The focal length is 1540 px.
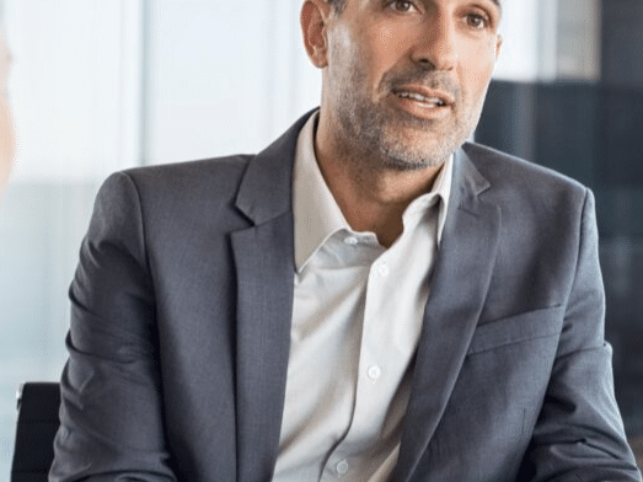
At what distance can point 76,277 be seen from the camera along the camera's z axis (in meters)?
1.85

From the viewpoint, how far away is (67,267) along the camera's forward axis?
381cm

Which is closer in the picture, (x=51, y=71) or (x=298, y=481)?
(x=298, y=481)

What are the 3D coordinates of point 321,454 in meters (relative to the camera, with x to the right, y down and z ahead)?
(0.00, 0.24, 1.76)

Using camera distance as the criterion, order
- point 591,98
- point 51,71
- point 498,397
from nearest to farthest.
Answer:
point 498,397 < point 51,71 < point 591,98

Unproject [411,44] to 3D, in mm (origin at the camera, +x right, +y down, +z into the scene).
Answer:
(109, -238, 1870)

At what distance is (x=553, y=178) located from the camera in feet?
6.17

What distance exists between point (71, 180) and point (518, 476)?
86.3 inches

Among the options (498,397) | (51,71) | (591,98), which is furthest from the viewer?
(591,98)

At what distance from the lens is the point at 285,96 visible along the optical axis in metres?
4.19

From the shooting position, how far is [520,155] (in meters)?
5.13

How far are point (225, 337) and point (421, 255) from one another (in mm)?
250

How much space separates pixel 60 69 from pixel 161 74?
0.34 metres

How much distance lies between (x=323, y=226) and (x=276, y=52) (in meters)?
2.40

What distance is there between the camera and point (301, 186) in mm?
1865

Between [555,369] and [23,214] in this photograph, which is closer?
[555,369]

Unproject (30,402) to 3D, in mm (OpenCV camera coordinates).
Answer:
(-340, 189, 1815)

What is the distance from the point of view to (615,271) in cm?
539

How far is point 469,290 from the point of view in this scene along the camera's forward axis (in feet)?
5.76

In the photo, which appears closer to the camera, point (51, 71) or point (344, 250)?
point (344, 250)

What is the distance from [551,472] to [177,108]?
7.95 feet

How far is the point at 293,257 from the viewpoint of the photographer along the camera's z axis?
1.79 metres

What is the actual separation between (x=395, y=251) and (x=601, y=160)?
142 inches
